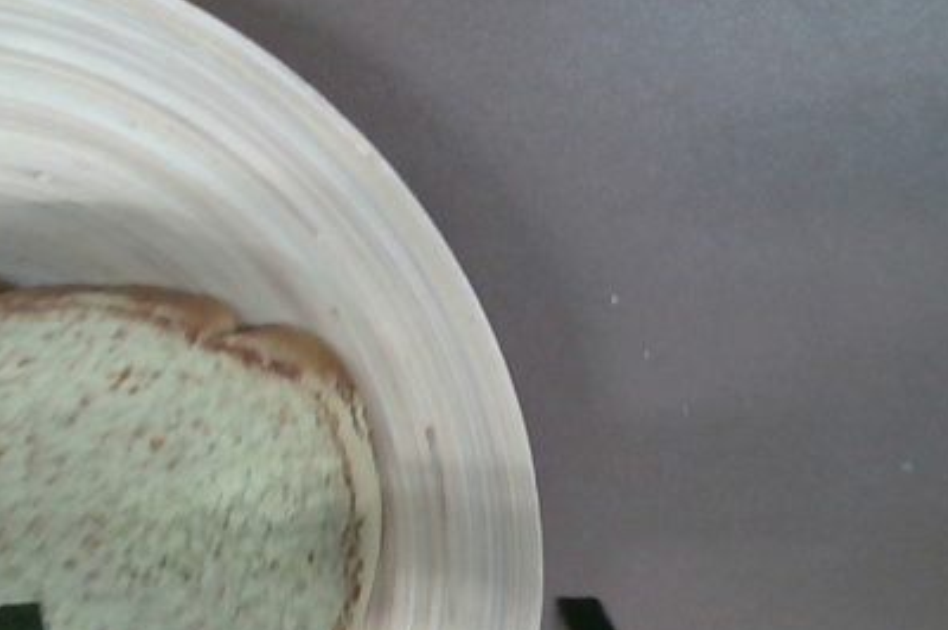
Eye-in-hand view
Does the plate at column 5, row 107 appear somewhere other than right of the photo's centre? yes
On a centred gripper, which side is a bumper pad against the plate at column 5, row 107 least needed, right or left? right
